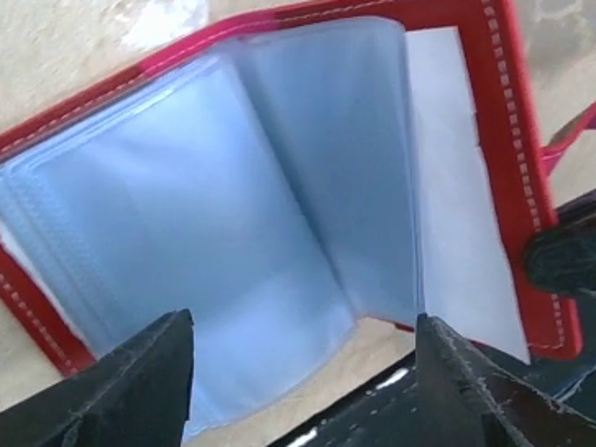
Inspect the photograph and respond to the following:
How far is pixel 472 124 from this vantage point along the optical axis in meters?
0.133

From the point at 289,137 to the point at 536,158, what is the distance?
6.1 centimetres

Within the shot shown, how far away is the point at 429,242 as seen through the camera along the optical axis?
0.150 m

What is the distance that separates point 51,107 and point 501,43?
104mm

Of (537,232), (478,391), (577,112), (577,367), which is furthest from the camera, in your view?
(577,367)

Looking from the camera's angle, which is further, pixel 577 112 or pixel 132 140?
pixel 577 112

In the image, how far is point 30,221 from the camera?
15.4 cm

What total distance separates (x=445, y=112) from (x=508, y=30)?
2.1 centimetres

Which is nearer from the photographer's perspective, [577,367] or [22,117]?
[22,117]

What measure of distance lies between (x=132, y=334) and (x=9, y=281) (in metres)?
0.033

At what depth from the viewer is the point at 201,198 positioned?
0.552ft

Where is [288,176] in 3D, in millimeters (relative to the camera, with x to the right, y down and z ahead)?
(-2, -13, 174)

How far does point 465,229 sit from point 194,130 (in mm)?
72

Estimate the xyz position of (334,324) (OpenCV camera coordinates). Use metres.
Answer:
(0.011, 0.031, 0.194)

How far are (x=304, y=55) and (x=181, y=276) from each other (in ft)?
0.217

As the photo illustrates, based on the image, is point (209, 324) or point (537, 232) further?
point (209, 324)

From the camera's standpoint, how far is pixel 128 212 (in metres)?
0.161

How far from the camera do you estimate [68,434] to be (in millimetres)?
82

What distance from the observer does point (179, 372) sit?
13.6 cm

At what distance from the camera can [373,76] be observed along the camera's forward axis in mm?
134

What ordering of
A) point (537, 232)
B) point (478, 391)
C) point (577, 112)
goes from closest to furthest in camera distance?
point (478, 391), point (537, 232), point (577, 112)

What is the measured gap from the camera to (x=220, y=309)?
0.177m

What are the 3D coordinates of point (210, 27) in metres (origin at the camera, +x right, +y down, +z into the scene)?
(-0.023, -0.051, 0.168)
